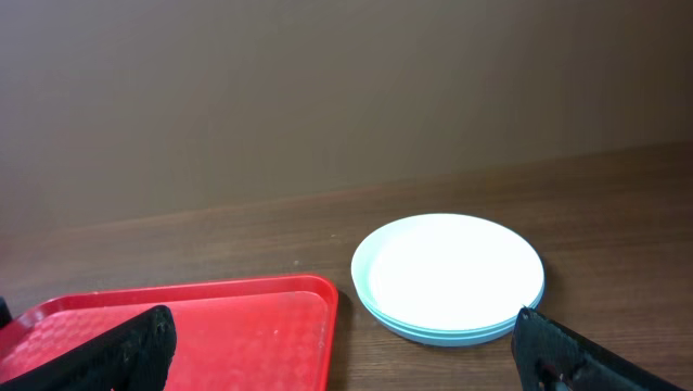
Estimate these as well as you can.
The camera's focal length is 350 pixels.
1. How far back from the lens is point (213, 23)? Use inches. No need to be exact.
About 21 inches.
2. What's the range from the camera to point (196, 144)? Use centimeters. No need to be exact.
About 62 centimeters.
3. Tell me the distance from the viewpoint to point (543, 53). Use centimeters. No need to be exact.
About 53 centimeters.
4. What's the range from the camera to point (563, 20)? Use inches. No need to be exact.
About 20 inches.
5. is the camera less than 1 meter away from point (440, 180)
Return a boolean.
True
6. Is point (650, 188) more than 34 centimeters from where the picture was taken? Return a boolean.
True
